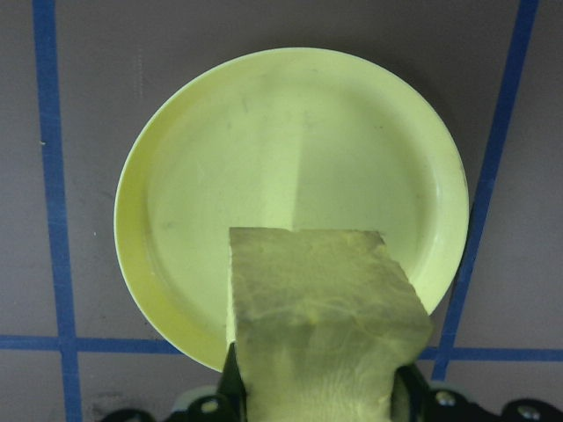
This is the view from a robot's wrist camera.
(1) Of the surface at column 231, row 39 and the block seen at column 320, row 316, is the latter farther from the camera? Yes or no?
Solution: No.
(2) Guess how far the surface at column 550, row 237 is from the lens. Measure in meters. Use a full sentence.
Solution: In camera coordinates, the surface at column 550, row 237 has a depth of 0.249m.
(3) hey which is further back, the surface at column 237, row 398 or the surface at column 517, row 194
Use a full sentence.
Solution: Measured from the camera, the farther of the surface at column 237, row 398 and the surface at column 517, row 194 is the surface at column 517, row 194.
(4) The surface at column 206, row 101 is how far from the camera? Measure in meters. Use a full sentence.
Solution: The camera is separated from the surface at column 206, row 101 by 0.201m.
(5) What's the depth to the surface at column 306, row 177? Measure in meters. Use a full sentence.
Solution: From where the picture was taken, the surface at column 306, row 177 is about 0.222m away.
